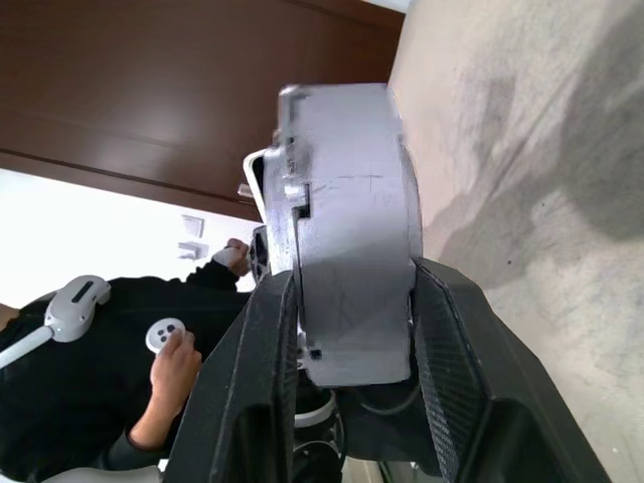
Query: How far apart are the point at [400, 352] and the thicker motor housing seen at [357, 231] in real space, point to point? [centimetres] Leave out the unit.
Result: 3
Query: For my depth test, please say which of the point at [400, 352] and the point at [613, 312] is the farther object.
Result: point at [613, 312]
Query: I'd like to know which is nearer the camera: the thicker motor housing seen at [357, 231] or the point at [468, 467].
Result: point at [468, 467]
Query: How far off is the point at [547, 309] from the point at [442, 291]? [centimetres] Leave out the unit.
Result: 17
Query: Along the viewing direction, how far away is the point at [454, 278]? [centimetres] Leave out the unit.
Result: 8
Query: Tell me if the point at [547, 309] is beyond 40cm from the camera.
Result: No
